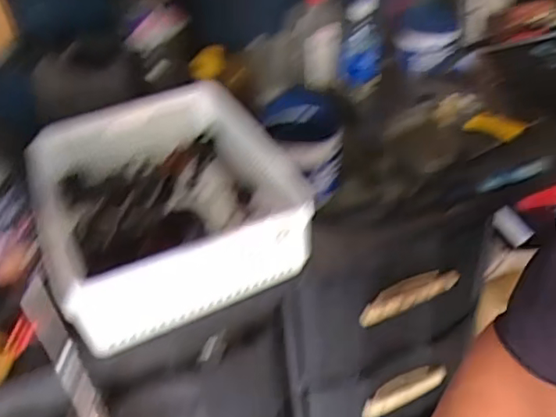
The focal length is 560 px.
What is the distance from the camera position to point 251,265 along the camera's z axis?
0.558 meters

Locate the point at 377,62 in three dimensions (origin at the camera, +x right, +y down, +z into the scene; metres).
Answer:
(0.165, -0.241, 0.917)

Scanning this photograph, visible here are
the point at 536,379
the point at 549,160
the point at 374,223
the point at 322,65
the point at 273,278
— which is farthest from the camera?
the point at 322,65

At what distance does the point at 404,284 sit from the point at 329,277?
4.68 inches

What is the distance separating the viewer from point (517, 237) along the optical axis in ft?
3.095

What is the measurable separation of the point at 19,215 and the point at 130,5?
30.7 cm

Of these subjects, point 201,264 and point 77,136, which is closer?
point 201,264

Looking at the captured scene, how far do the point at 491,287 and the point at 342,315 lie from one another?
414 mm

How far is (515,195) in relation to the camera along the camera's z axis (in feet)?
2.373

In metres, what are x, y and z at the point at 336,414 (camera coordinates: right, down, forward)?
(0.088, 0.309, 0.845)

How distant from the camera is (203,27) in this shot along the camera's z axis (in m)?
0.890

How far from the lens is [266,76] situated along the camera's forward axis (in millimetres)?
898

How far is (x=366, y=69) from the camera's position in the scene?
916mm

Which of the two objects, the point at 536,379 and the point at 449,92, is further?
the point at 449,92

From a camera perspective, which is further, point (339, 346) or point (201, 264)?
point (339, 346)

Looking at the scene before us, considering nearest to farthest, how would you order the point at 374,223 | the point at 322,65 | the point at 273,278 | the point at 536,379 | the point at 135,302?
the point at 536,379, the point at 135,302, the point at 273,278, the point at 374,223, the point at 322,65

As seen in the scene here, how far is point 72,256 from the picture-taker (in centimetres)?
55.0

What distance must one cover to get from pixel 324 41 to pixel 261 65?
10.5 cm

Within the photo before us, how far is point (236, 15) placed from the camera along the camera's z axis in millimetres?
869

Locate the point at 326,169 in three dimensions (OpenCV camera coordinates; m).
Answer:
(0.059, -0.048, 0.676)

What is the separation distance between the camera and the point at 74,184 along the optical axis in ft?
2.481

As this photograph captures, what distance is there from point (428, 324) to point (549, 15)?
1.910 feet

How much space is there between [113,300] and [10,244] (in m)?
0.151
